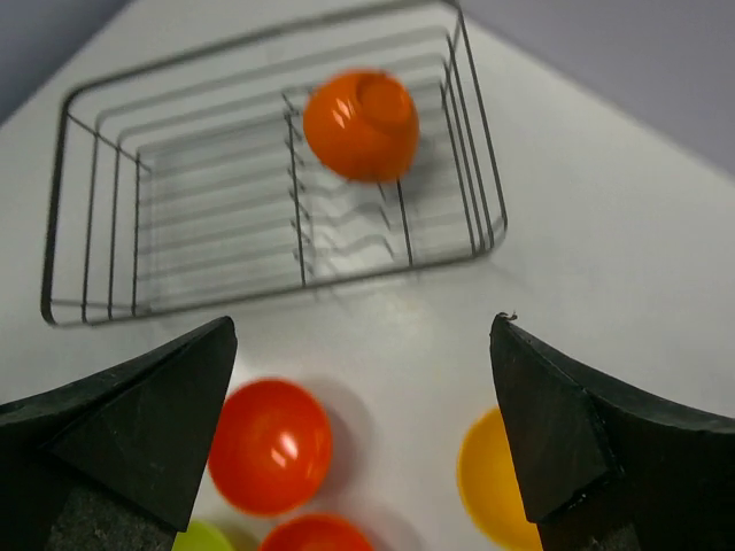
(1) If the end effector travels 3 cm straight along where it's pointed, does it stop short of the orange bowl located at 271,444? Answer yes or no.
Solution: yes
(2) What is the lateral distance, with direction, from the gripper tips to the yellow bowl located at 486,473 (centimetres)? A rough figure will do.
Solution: right 10 cm
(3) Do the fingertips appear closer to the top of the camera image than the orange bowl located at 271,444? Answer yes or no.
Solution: yes
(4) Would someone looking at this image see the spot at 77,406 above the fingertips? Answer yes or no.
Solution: no
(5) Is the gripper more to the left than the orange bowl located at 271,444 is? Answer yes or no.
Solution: no
